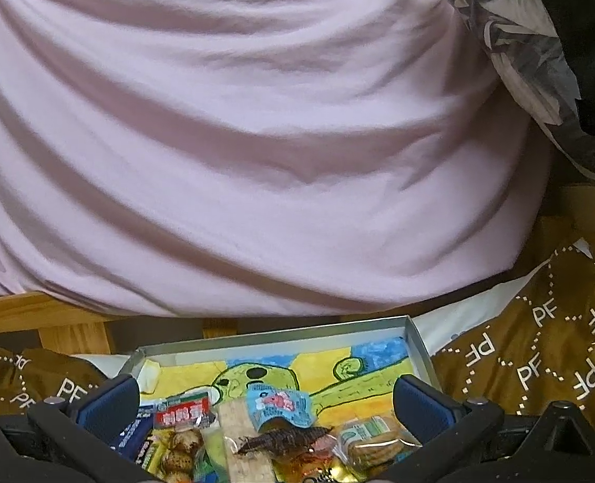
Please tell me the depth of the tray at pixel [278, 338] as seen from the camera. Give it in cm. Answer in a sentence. The camera is separated from the tray at pixel [278, 338] by 47.5 cm.
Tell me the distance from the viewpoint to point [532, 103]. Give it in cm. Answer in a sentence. From the lens, point [532, 103] is about 43.3 cm away.
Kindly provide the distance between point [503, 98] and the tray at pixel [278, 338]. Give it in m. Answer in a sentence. Between point [503, 98] and the tray at pixel [278, 338], the distance is 0.508 m.
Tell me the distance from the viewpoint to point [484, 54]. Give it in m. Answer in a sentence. Point [484, 54] lies at roughly 0.541 m from the camera.
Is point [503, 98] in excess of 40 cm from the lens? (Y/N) Y
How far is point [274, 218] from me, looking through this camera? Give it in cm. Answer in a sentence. Point [274, 218] has a depth from the camera of 51.3 cm.
